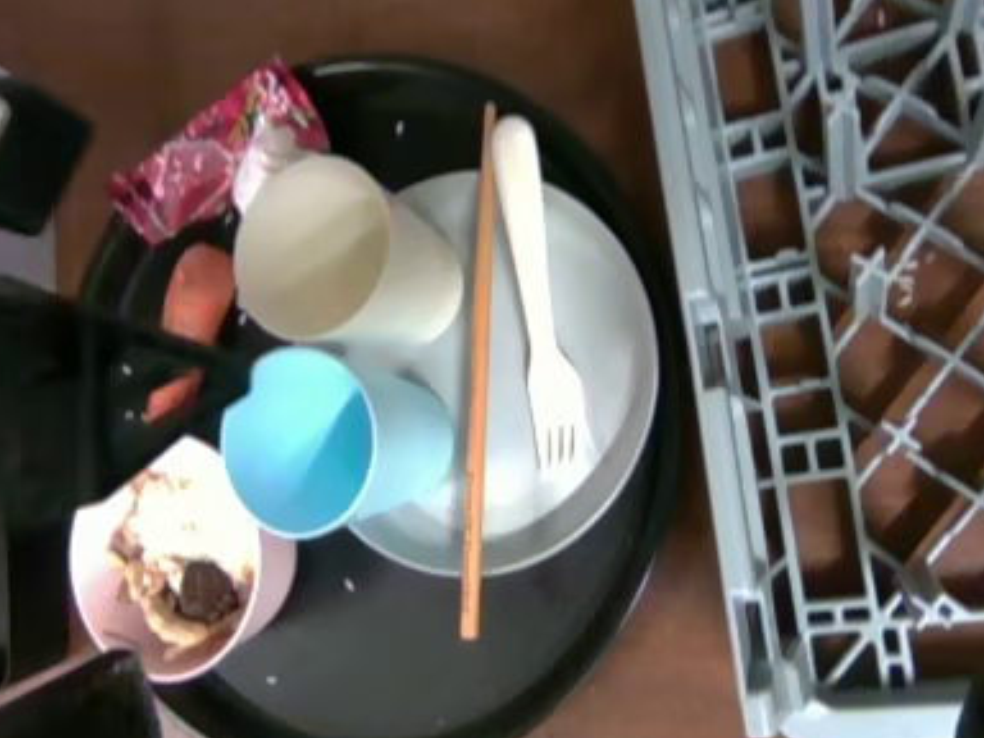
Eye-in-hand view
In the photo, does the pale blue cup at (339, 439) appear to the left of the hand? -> Yes.
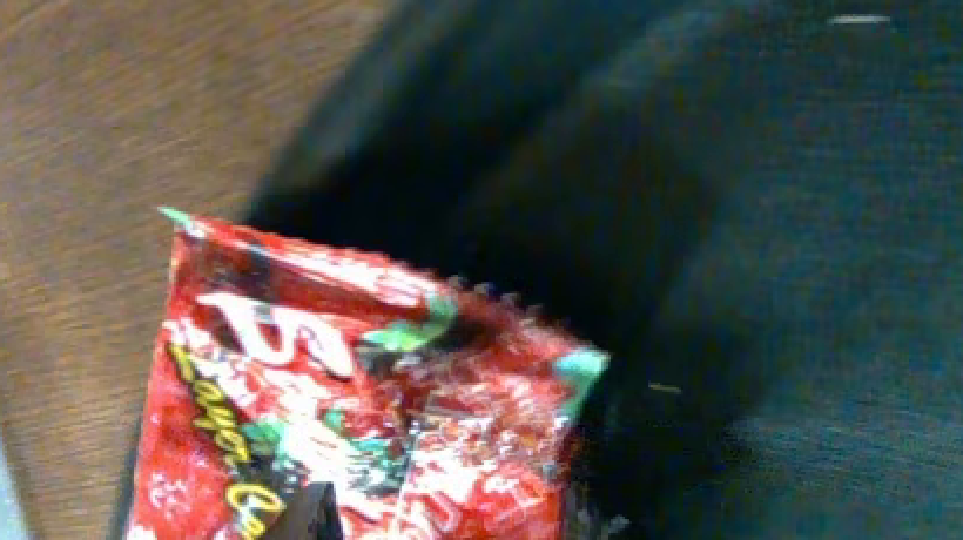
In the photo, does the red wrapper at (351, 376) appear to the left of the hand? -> Yes.
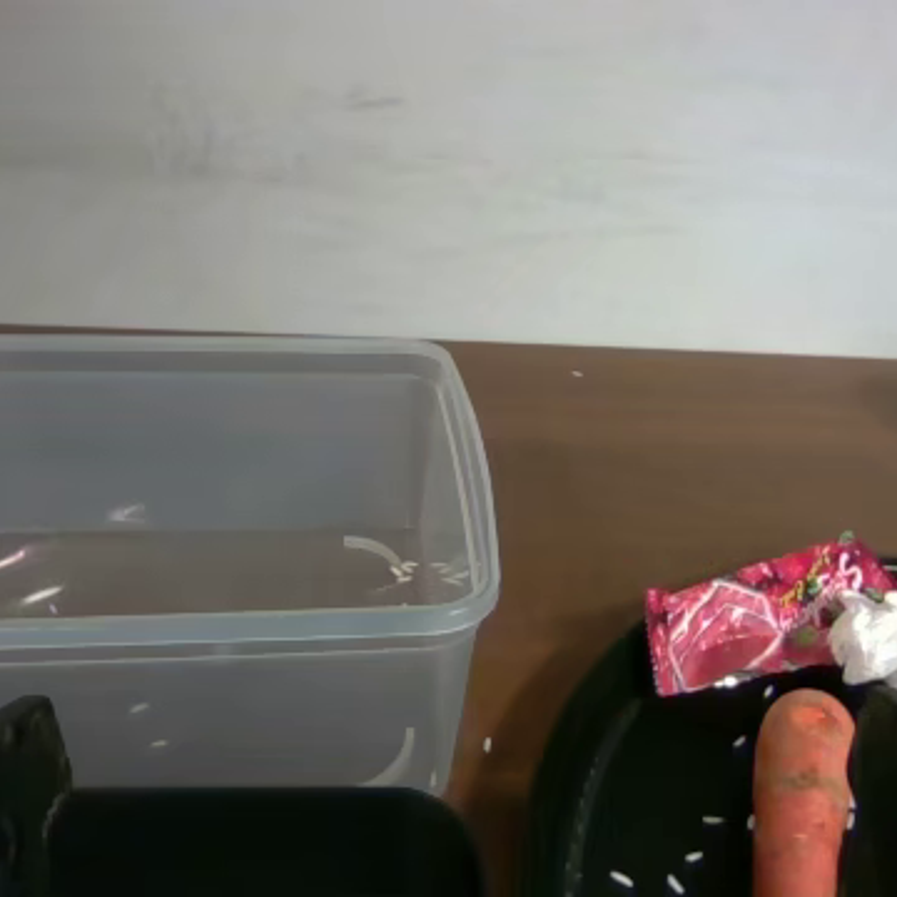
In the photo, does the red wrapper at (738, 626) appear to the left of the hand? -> No.
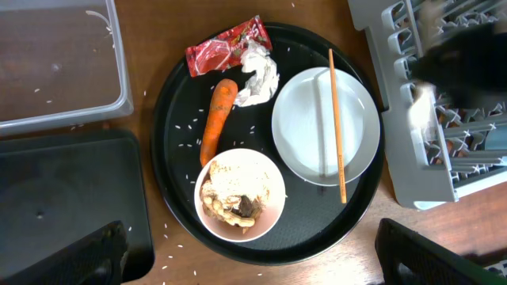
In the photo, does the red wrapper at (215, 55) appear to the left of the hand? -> Yes.
